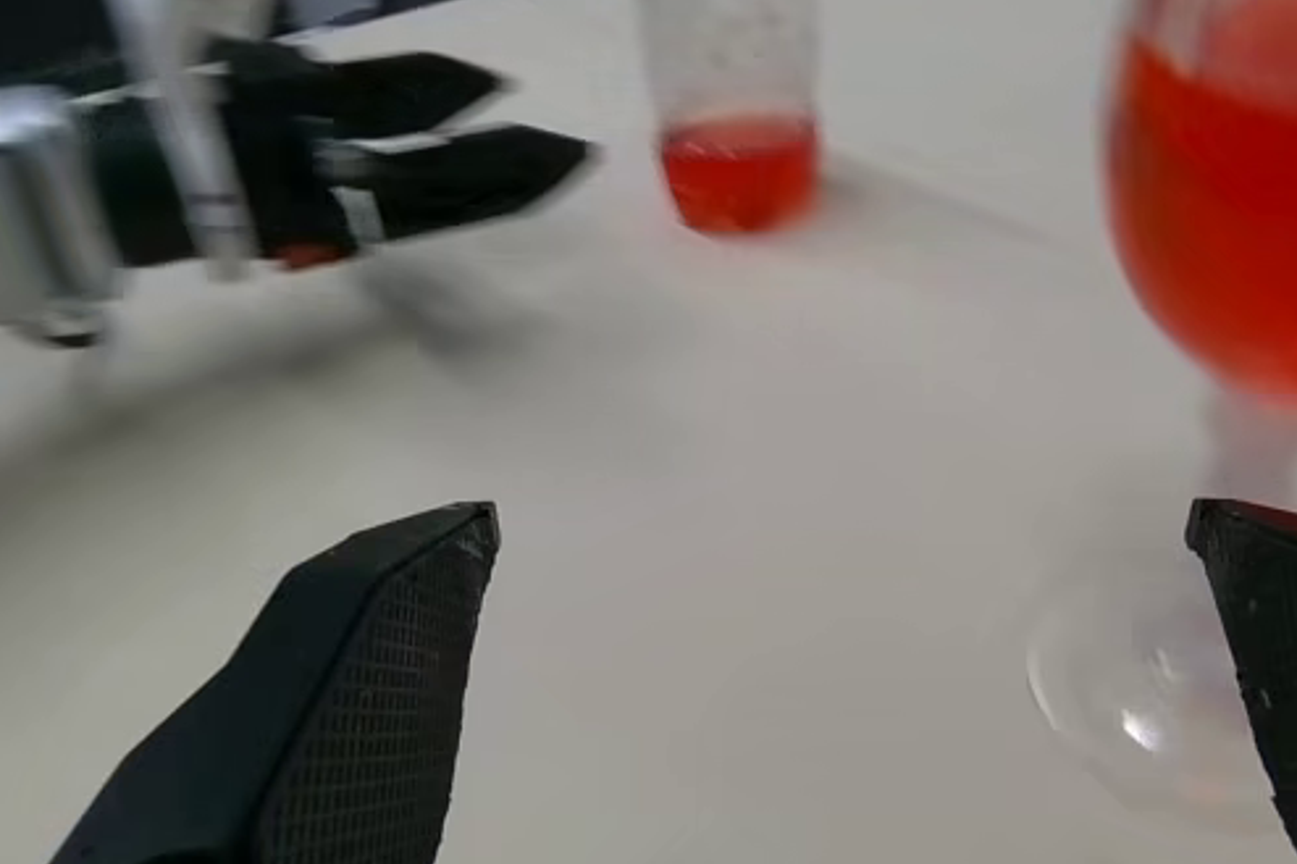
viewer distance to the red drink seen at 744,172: 37.3 centimetres.
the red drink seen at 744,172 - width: 5.5 centimetres.
